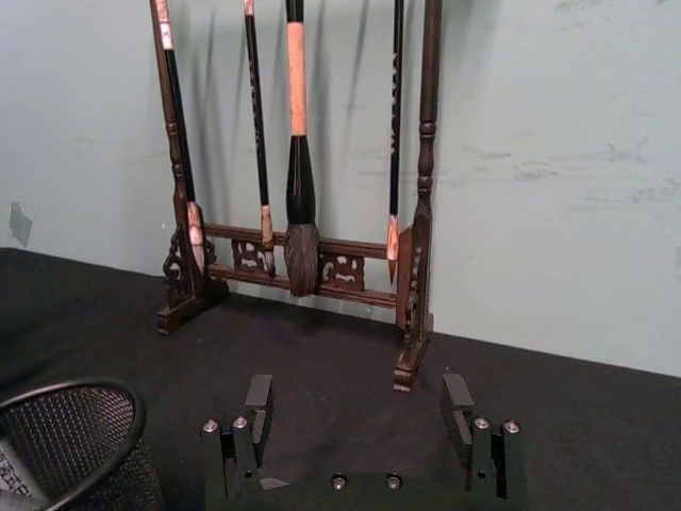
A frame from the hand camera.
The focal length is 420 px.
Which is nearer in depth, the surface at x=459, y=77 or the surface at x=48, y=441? The surface at x=48, y=441.
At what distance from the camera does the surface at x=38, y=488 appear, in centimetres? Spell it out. Twenty-one centimetres.
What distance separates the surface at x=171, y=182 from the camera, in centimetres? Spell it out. Fifty-two centimetres.
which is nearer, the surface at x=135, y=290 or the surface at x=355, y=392 The surface at x=355, y=392.
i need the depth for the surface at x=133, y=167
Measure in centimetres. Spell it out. Fifty-four centimetres.
